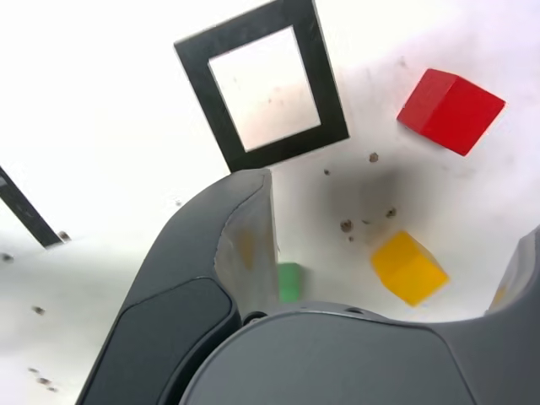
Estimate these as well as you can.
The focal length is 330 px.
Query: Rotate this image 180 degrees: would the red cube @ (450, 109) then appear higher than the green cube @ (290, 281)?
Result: no
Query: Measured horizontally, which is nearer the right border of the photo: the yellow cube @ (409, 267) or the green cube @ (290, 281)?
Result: the yellow cube
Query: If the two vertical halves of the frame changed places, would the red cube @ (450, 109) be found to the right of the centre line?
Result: no
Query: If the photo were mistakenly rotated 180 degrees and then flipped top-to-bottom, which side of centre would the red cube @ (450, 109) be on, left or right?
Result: left
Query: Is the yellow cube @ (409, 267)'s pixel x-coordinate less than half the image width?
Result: no
